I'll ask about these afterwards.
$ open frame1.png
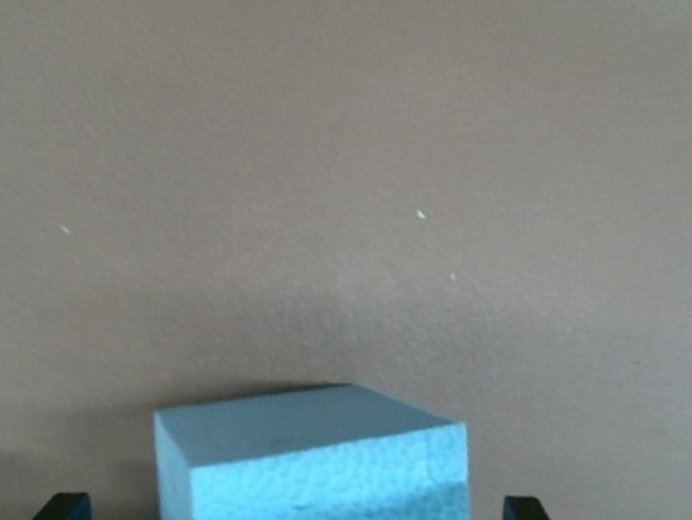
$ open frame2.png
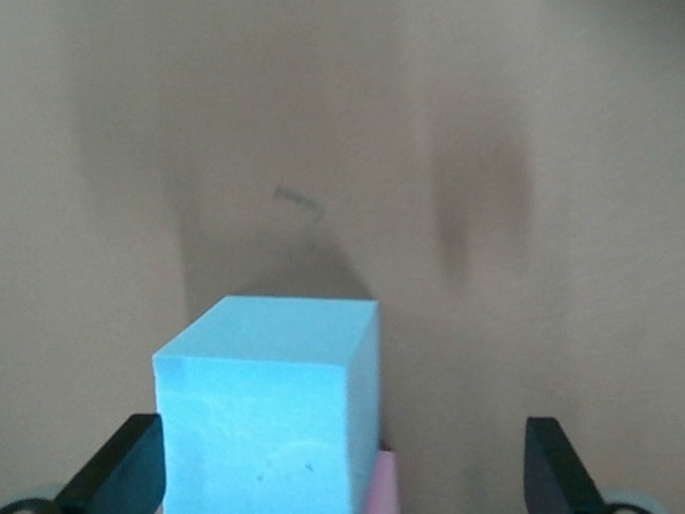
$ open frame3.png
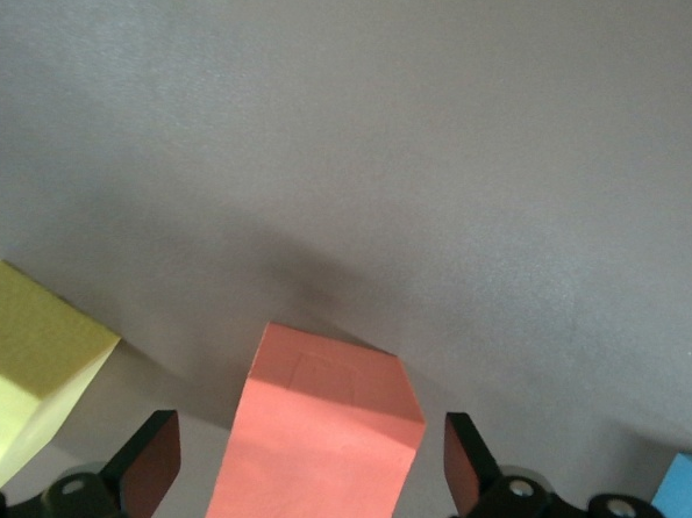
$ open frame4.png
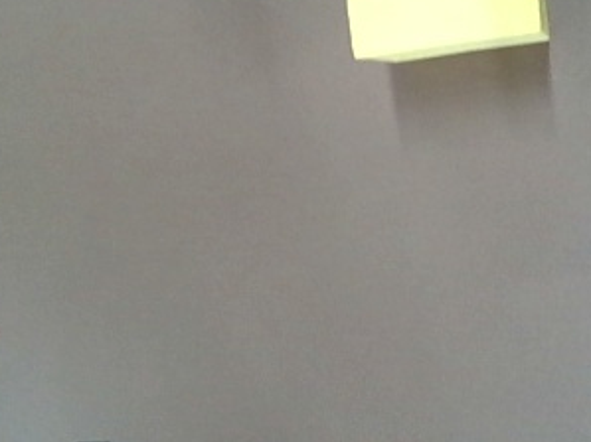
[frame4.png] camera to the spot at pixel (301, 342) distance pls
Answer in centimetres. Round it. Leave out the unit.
35
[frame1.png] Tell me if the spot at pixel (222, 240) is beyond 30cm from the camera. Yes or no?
No
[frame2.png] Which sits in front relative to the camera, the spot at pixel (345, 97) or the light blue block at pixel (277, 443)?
light blue block at pixel (277, 443)
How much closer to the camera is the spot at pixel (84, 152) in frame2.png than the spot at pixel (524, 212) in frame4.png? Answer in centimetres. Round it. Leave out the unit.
6
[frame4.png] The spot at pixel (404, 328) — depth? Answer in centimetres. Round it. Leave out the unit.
33
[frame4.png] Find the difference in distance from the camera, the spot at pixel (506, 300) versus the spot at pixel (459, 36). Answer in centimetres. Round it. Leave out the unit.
7
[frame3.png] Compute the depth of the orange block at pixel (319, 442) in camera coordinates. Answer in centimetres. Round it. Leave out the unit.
15
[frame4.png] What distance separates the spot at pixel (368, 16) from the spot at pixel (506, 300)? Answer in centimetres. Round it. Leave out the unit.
13
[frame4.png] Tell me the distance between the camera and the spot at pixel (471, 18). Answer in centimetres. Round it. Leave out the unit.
24
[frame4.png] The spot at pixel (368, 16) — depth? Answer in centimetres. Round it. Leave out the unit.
25
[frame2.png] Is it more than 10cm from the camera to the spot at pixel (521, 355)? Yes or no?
Yes
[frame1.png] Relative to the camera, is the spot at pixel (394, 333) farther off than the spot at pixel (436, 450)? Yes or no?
Yes
